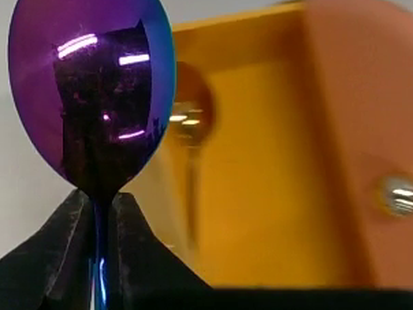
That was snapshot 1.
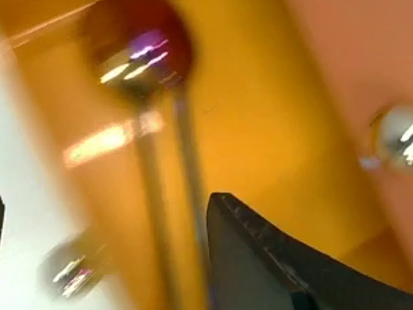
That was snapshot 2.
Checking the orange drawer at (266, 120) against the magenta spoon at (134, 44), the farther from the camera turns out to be the orange drawer.
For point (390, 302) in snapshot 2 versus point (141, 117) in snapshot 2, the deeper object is point (141, 117) in snapshot 2.
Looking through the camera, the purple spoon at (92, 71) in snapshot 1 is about 12 centimetres away.
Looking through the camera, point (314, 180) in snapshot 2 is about 28 centimetres away.
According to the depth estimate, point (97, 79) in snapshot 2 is 24 centimetres from the camera.
